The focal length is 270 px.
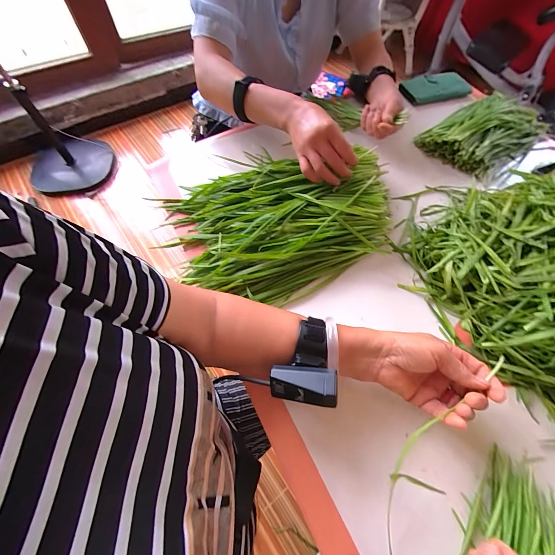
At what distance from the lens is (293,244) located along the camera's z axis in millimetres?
383

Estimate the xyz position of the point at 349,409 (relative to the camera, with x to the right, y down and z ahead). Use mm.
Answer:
(88, 161, 326)

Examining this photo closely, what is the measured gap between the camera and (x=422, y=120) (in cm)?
62.3

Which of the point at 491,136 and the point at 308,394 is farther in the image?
the point at 491,136

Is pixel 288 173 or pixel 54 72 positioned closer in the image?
pixel 288 173

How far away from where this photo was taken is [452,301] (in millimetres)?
387

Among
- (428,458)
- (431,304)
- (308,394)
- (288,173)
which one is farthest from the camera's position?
(288,173)

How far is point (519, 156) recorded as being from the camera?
0.56 meters

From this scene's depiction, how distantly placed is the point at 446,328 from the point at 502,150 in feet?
1.38

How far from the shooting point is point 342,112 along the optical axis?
1.867ft

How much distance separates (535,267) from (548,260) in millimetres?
15

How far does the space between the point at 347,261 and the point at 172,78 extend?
1.88m

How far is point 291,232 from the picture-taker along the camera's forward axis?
15.41 inches

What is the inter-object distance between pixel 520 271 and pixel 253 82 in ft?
1.55

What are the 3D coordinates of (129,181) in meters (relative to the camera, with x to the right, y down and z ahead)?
(-0.848, -0.552, 1.527)

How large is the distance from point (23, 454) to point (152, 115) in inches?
77.31

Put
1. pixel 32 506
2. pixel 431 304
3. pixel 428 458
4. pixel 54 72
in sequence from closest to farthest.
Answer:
1. pixel 32 506
2. pixel 428 458
3. pixel 431 304
4. pixel 54 72

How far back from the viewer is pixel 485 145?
20.01 inches

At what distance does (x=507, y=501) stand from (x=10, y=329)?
45.4 centimetres

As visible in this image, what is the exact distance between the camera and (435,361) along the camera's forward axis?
279 mm

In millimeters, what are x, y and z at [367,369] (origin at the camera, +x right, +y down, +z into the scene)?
(101, 104, 301)

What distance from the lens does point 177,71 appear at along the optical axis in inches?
62.92

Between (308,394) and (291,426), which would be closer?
(308,394)
